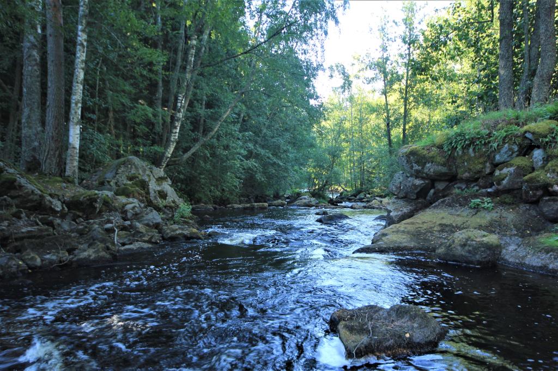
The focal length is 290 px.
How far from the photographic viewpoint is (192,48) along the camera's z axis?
1409 centimetres

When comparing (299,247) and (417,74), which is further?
(417,74)

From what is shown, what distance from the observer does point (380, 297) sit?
4723 mm

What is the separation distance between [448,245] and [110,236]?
8843mm

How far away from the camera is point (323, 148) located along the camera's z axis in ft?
128

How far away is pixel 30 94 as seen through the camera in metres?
9.37

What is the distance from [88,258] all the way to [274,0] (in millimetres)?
12634

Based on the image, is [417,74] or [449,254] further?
[417,74]

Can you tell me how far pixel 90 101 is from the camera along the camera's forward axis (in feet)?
41.2

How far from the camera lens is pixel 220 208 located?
2255cm

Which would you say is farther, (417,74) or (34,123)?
(417,74)

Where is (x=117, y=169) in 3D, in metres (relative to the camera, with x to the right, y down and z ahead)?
(-6.62, -0.64, 12.02)

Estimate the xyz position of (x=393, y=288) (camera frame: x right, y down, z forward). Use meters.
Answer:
(2.00, 1.80, 5.11)

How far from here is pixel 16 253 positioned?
6094 millimetres

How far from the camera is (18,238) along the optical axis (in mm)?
6320

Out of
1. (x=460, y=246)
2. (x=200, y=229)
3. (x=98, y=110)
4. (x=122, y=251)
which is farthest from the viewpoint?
(x=98, y=110)

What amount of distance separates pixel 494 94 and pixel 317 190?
27044mm

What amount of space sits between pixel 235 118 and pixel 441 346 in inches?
876

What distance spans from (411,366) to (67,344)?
3.80m

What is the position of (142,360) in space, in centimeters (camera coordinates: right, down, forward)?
(-145, 186, 310)

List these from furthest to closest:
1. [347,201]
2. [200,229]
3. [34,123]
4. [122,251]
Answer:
[347,201] > [200,229] > [34,123] > [122,251]

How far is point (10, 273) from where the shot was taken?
5586mm

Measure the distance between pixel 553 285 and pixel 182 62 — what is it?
64.0ft
